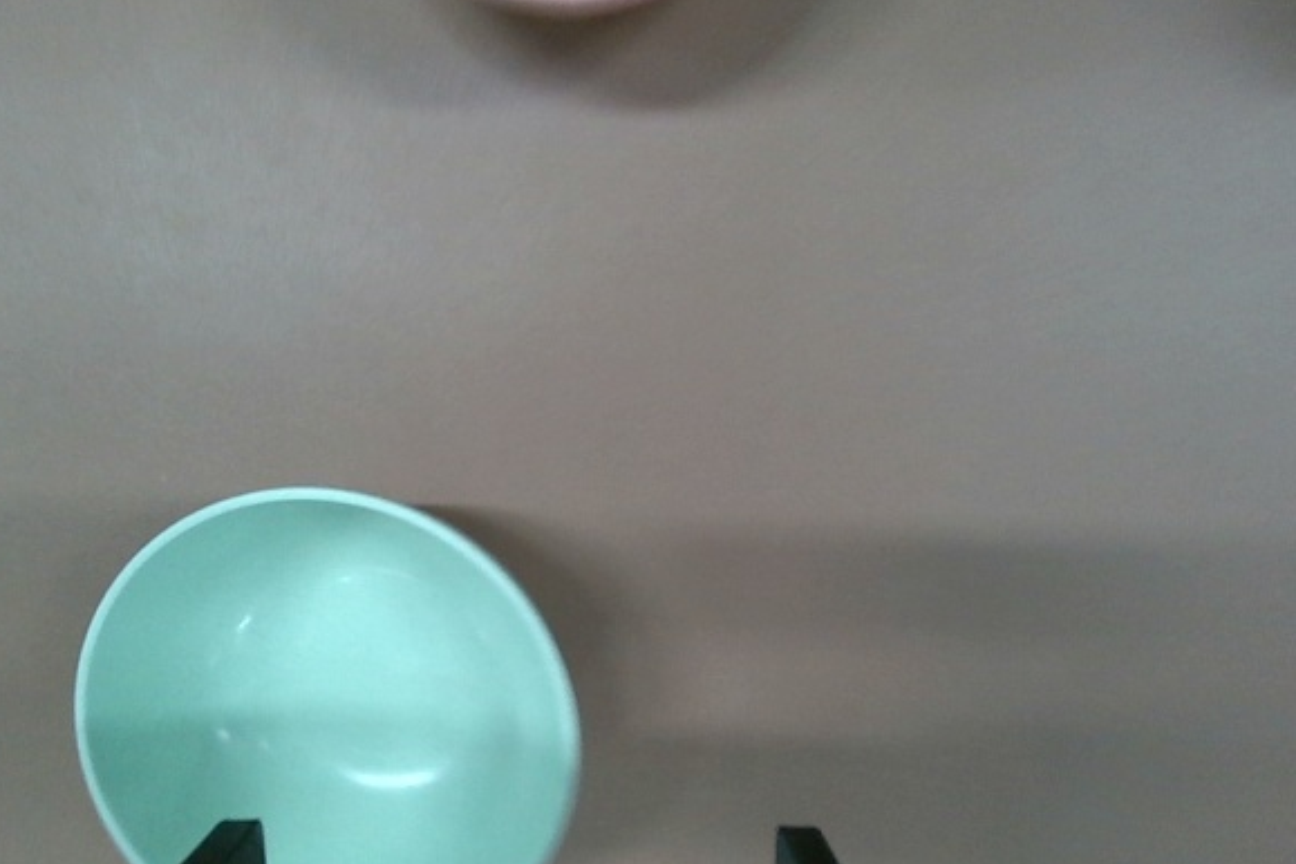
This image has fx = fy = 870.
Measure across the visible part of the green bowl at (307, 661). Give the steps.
True size ~ 13.9 cm
Edges: (109, 588), (549, 860)
Size in pixels = sqrt((549 - 109)**2 + (860 - 588)**2) = 517 px
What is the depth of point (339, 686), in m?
0.280
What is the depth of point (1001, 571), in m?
0.263
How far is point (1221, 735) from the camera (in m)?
0.267
